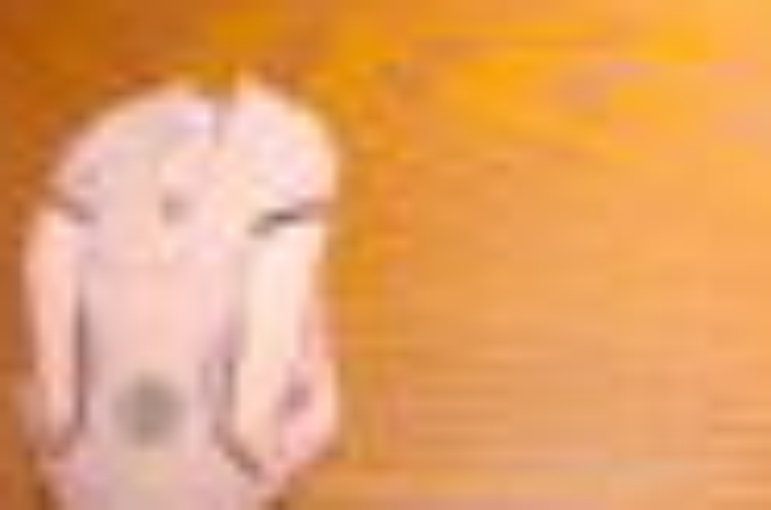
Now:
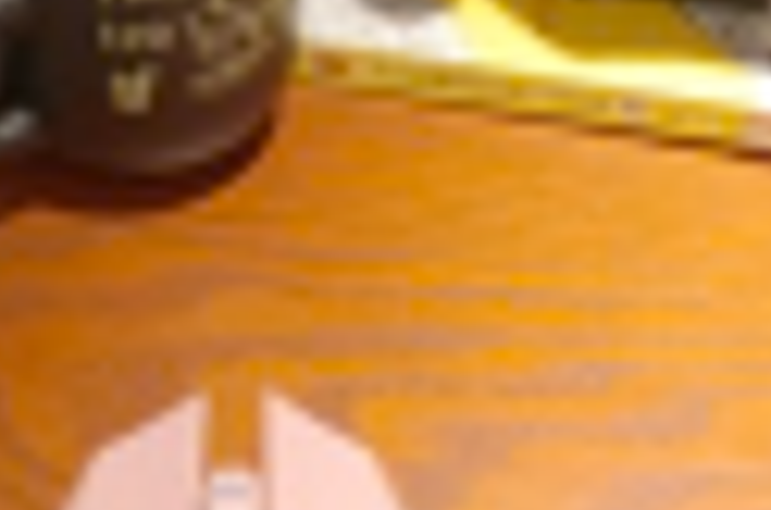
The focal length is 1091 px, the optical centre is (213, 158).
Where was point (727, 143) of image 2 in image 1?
out of view
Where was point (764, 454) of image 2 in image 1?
[690, 55]
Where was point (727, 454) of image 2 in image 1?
[657, 55]
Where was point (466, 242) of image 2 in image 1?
out of view
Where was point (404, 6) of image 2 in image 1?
out of view
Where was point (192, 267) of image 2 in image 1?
out of view
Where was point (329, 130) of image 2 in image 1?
out of view
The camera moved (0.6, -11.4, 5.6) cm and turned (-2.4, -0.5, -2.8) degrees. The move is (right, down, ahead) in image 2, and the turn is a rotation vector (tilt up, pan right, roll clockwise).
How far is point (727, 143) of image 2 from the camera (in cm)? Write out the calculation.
Match in image 1: out of view, so can't triangulate
Estimated depth ~ 32.4 cm
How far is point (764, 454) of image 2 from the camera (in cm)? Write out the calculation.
Match in image 1: (690, 55)
Lens distortion: too large to triangulate
Estimated depth ~ 25.2 cm
